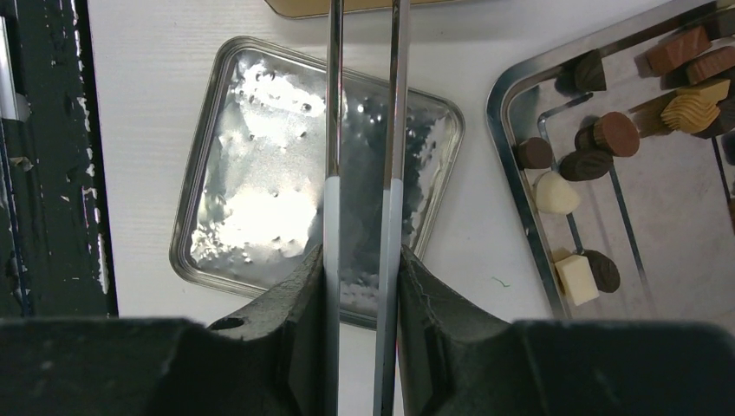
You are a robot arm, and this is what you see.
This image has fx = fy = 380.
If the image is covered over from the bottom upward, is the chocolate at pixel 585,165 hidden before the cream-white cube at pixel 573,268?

No.

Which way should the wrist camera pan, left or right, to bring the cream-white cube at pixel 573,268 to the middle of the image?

Right.

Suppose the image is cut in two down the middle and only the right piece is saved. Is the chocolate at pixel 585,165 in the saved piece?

Yes.

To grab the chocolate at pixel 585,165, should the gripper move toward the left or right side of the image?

Right.

